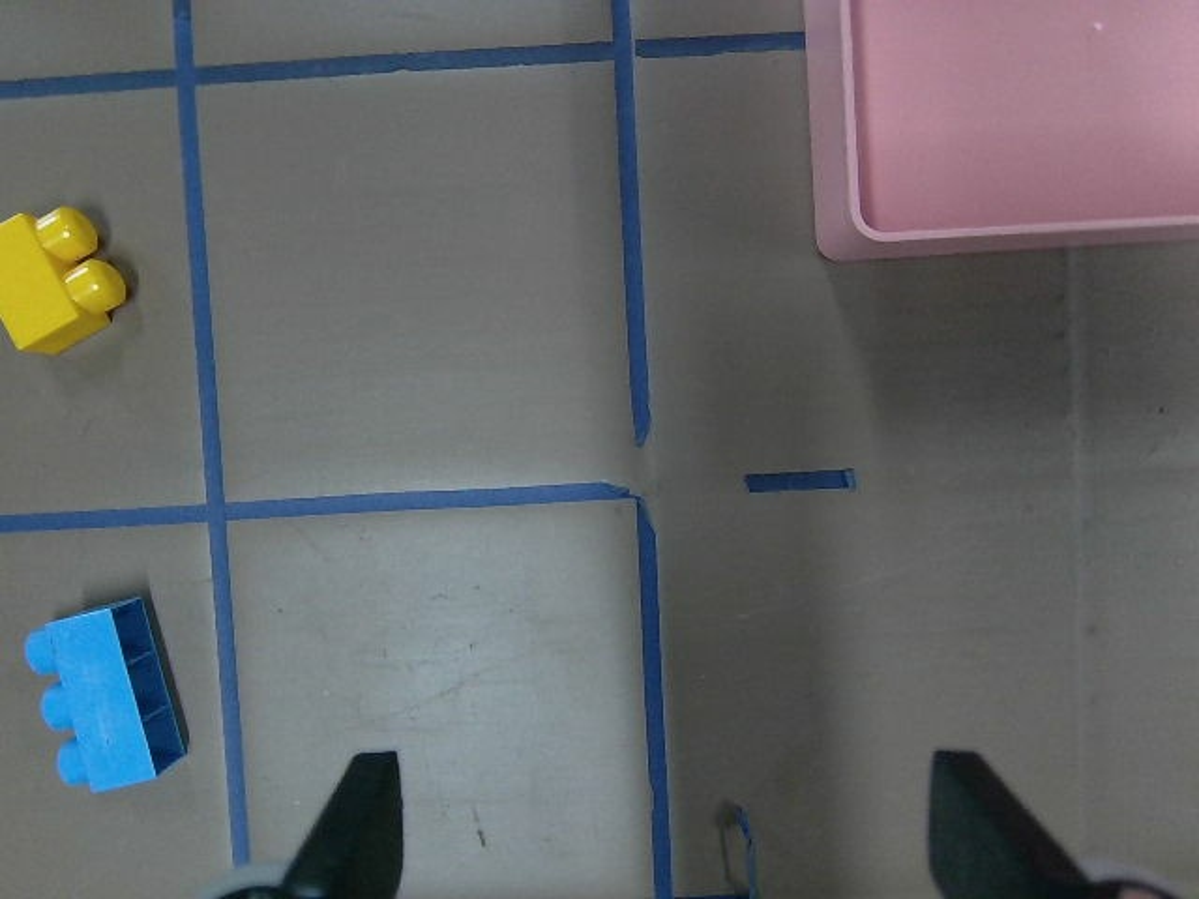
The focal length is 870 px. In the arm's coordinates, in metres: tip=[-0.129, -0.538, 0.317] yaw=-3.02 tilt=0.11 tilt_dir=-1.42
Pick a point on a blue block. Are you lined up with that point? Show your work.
Blue block: pixel (109, 697)
Going straight down, the gripper lands at: (634, 553)
Error right in the picture ~ -0.280 m
Error up in the picture ~ -0.068 m
Picture right, in the arm's axes = (cos(yaw), sin(yaw)) = (cos(-3.02), sin(-3.02)) = (-0.993, -0.121)
Picture up, in the arm's axes = (-sin(yaw), cos(yaw)) = (0.121, -0.993)
Move = error right * picture right + error up * picture up = -0.280 * (-0.993, -0.121) + (-0.068) * (0.121, -0.993) = (0.270, 0.101) m
Target = tip + move = (-0.129, -0.538) + (0.270, 0.101) = (0.141, -0.437) m
Length of the move = sqrt(0.270**2 + 0.101**2) = 0.288 m
Lined up (within 0.02 m)? 0.288 >= 0.02, so no
